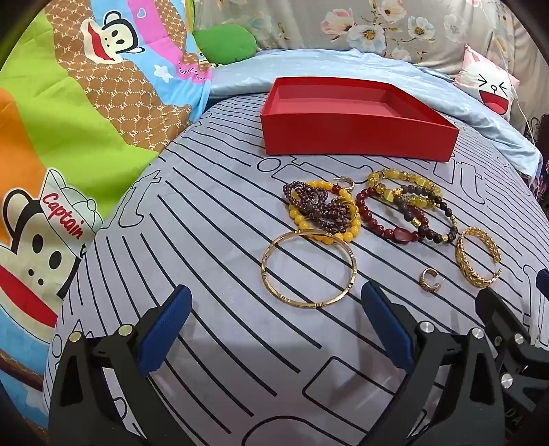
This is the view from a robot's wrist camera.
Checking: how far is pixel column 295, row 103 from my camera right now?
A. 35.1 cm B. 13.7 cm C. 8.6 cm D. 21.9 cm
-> A
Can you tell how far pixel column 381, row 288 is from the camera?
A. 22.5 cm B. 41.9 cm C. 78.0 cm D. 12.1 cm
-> D
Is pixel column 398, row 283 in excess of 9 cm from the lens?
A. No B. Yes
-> B
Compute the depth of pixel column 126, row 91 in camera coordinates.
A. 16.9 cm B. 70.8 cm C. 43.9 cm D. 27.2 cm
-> D
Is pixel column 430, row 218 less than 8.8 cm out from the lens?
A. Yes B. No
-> B
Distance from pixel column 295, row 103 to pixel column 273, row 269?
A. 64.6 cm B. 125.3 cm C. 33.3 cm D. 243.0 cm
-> C
